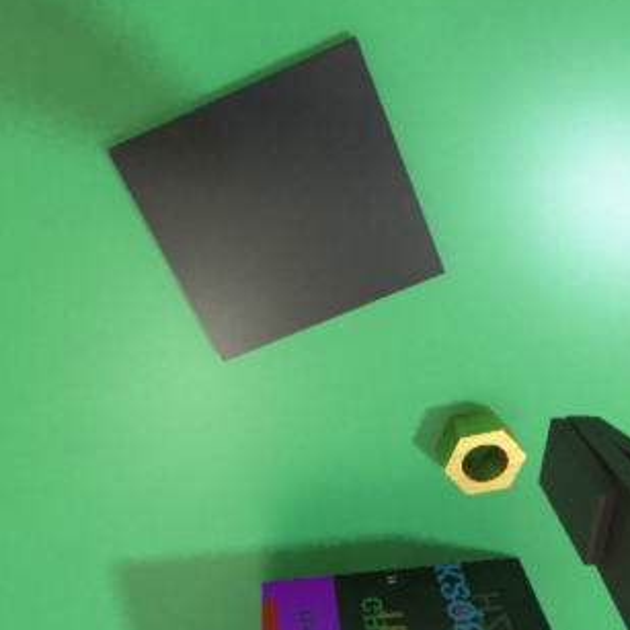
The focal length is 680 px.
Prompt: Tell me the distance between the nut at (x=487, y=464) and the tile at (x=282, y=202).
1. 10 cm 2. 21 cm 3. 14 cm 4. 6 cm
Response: 1.

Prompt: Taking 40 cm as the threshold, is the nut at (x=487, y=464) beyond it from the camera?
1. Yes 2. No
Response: 2.

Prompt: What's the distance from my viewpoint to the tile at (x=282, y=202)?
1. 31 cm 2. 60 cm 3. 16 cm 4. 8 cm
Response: 3.

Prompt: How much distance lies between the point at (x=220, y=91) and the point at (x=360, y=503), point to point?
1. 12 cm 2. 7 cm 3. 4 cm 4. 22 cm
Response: 1.

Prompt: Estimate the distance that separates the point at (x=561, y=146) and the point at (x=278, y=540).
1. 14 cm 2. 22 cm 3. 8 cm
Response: 1.

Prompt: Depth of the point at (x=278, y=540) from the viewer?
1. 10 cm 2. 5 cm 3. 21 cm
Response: 3.

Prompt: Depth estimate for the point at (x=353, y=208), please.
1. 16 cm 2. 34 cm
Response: 1.

